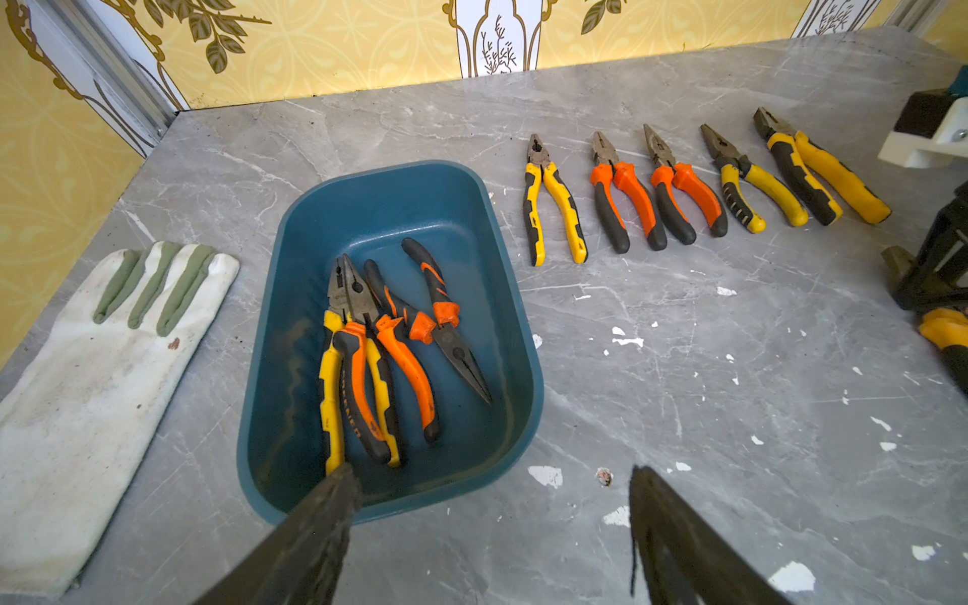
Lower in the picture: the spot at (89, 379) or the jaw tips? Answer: the jaw tips
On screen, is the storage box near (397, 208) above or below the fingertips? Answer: above
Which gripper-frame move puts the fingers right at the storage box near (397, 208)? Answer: 0.083m left, 0.011m up and 0.251m forward
